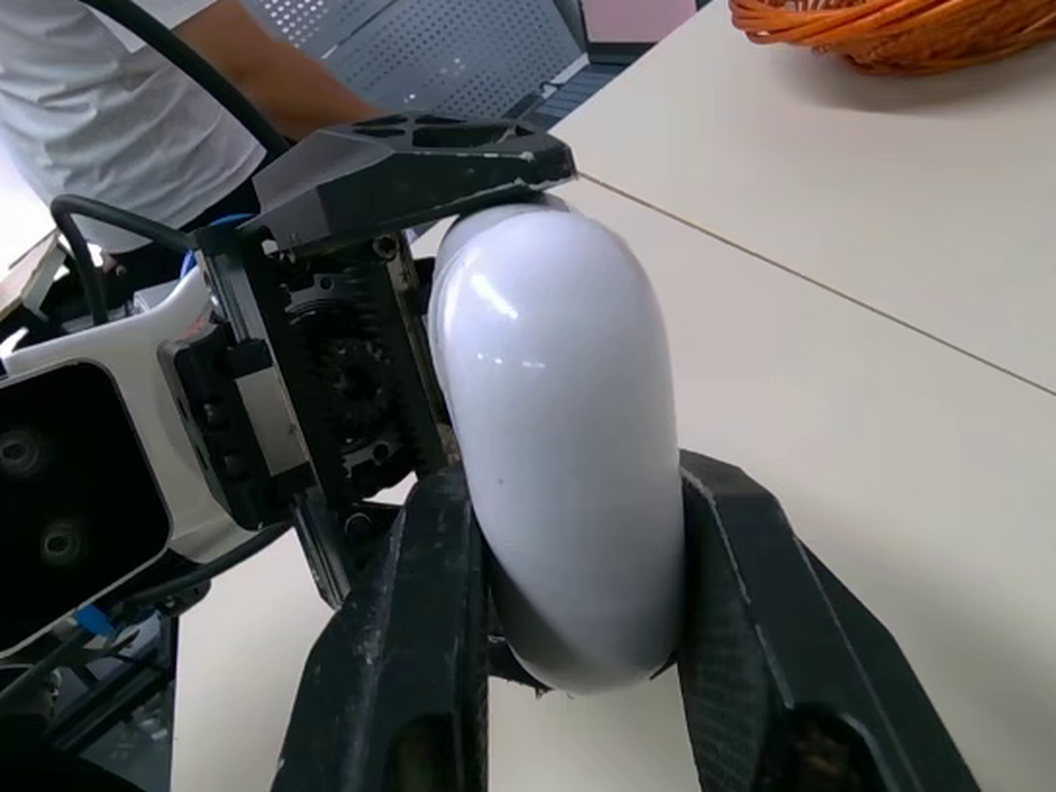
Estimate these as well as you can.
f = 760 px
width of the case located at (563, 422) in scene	0.021 metres.
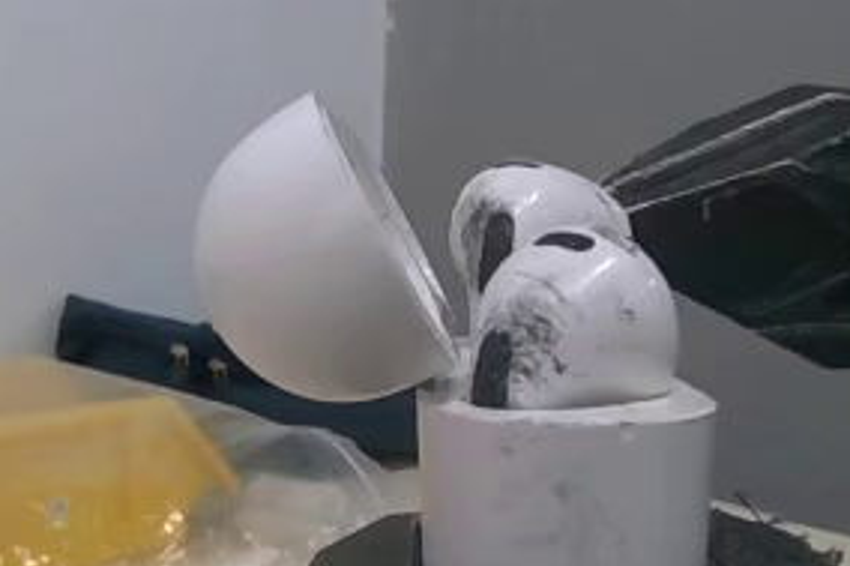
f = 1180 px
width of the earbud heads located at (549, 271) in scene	0.014 metres.
